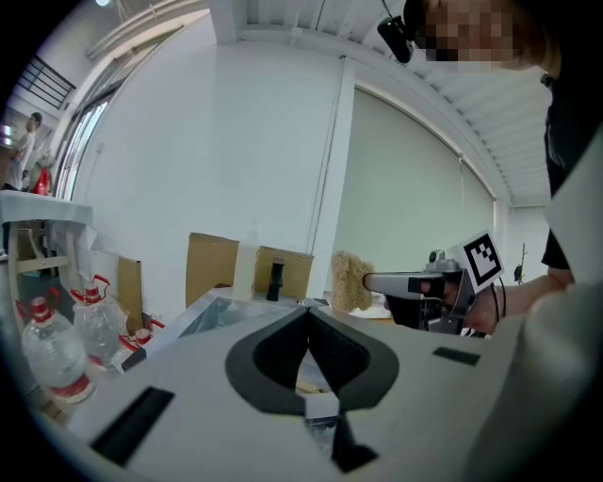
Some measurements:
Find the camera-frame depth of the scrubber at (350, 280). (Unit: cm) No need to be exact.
About 18 centimetres.
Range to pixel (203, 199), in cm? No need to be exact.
About 60 centimetres.
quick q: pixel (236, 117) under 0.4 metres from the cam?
No.
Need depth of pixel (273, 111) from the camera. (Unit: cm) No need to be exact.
About 65 centimetres.
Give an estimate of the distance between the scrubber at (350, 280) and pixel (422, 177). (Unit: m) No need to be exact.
About 1.51 metres.
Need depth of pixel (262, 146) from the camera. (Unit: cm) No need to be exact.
About 65 centimetres.
